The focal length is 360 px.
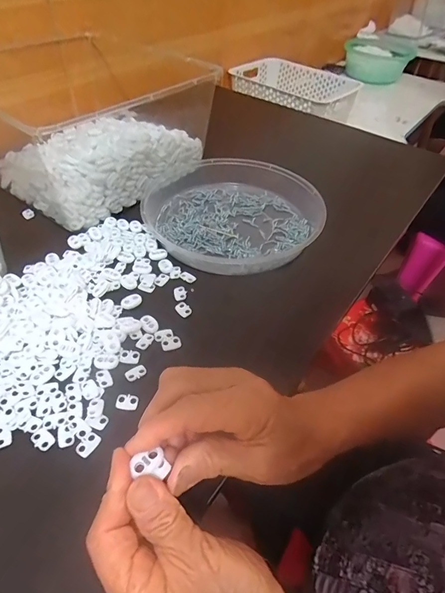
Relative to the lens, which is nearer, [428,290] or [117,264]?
[117,264]

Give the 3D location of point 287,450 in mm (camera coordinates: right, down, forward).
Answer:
(39, 91, 216)

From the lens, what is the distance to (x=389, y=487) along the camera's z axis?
0.354m

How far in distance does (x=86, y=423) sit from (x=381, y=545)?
0.262 meters

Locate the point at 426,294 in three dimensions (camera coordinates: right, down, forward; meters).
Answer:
(0.635, -0.005, 1.137)

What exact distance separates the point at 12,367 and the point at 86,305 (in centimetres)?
8.8

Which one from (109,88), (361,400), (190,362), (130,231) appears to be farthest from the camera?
(109,88)

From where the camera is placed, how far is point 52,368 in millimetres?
332

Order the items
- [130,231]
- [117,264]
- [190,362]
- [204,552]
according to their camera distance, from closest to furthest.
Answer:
[204,552]
[190,362]
[117,264]
[130,231]

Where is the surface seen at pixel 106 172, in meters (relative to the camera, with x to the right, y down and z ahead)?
(-0.144, -0.154, 0.455)

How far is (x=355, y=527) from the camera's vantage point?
1.087ft

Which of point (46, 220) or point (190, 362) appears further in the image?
point (46, 220)

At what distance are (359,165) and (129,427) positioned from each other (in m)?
0.804

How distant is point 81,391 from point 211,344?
0.129 meters

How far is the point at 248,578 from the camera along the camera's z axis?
18.8 cm

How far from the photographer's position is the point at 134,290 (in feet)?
1.335

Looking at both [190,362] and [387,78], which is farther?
[387,78]

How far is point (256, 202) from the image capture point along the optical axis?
0.537 metres

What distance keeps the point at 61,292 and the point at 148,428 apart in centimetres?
22.4

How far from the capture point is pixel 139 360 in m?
0.345

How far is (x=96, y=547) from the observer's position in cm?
18.3

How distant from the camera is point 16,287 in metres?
0.396

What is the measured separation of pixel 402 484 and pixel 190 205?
0.420 m
